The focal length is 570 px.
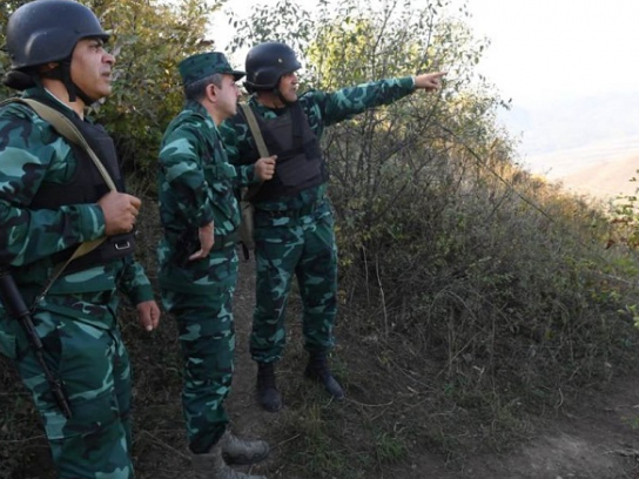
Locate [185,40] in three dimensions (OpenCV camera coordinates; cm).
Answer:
(-96, -142, 402)

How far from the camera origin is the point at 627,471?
138 inches

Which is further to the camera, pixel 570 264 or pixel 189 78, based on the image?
pixel 570 264

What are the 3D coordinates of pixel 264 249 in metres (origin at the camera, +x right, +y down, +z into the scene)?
(-0.32, 0.06, 3.30)

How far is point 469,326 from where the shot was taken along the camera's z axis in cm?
459

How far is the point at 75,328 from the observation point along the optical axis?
1.89 m

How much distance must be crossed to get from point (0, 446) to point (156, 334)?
113cm

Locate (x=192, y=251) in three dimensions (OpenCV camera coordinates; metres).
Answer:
(-0.58, 0.06, 2.60)

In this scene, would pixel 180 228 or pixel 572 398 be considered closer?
pixel 180 228

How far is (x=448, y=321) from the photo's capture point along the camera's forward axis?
4.60 metres

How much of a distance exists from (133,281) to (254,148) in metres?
1.18

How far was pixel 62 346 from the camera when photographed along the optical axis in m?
1.86

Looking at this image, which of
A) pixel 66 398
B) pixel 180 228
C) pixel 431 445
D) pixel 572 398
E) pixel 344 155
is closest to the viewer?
pixel 66 398

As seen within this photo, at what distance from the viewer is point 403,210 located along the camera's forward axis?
5.04 metres

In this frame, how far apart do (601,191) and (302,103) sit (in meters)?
7.30

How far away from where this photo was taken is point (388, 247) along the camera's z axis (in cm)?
505

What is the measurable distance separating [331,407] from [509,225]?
285 centimetres

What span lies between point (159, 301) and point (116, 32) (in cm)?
185

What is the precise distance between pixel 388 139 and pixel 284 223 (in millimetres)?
1878

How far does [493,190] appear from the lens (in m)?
5.91

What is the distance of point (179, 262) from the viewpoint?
264 cm

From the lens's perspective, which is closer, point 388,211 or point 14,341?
point 14,341

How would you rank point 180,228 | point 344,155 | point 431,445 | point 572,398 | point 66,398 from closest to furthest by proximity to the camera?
point 66,398, point 180,228, point 431,445, point 572,398, point 344,155
